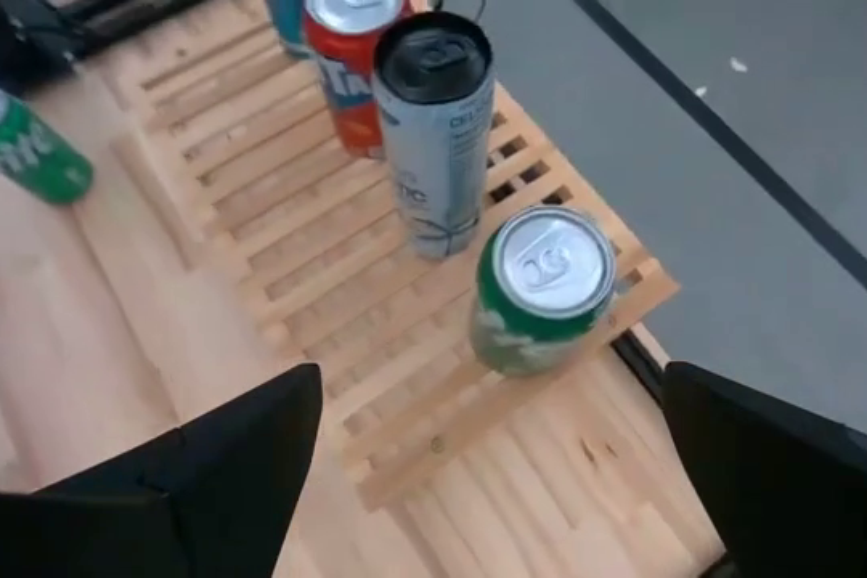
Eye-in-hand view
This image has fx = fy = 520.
Lining my fingers up with the black-topped can at (432, 79) takes a sideways move of 2 cm to the left.
The horizontal offset in the image from the tool tip to the green Sprite can at (546, 265) is 3 cm to the right.
Moving straight along its axis, the tool tip reaches the level of the green Sprite can at (546, 265) after 10 cm.
For the fingers to point right at the black-topped can at (432, 79), the wrist-cam view says move up.
